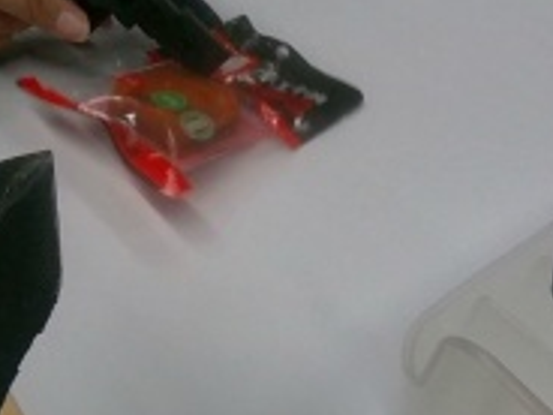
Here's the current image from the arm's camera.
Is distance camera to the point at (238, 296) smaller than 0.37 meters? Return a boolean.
true
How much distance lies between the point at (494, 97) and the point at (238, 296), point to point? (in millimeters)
210 millimeters
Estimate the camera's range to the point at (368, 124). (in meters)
0.360 meters
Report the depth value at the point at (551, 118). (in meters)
0.379 meters
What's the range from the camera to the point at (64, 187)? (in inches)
12.0 inches
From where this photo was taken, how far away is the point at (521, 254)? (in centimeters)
22.4 centimeters
